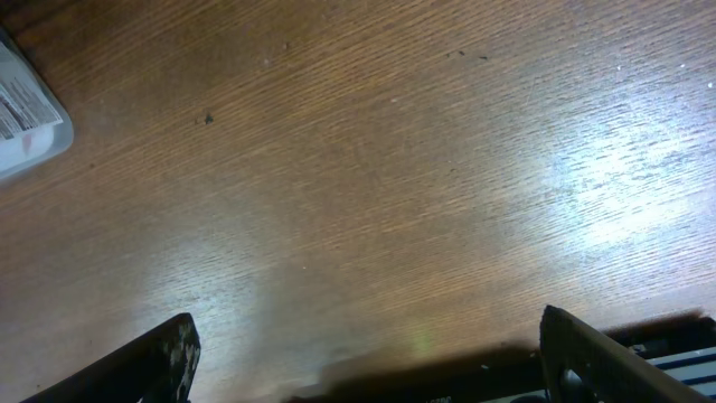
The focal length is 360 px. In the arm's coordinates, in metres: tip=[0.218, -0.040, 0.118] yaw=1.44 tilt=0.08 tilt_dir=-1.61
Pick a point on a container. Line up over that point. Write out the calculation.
Container: at (36, 124)
Going straight down, the gripper lands at: (374, 167)
Gap right in the image ~ -0.175 m
Gap up in the image ~ 0.028 m
Image right, in the arm's axes = (cos(yaw), sin(yaw)) = (cos(1.44), sin(1.44)) = (0.130, 0.991)
Image up, in the arm's axes = (-sin(yaw), cos(yaw)) = (-0.991, 0.130)
Move = gap right * image right + gap up * image up = -0.175 * (0.130, 0.991) + 0.028 * (-0.991, 0.130) = (-0.050, -0.170) m
New position = tip + move = (0.218, -0.040) + (-0.050, -0.170) = (0.168, -0.210) m
Length of the move = sqrt((-0.050)**2 + (-0.170)**2) = 0.177 m
Lined up before moving (within 0.02 m)? 0.177 >= 0.02, so no
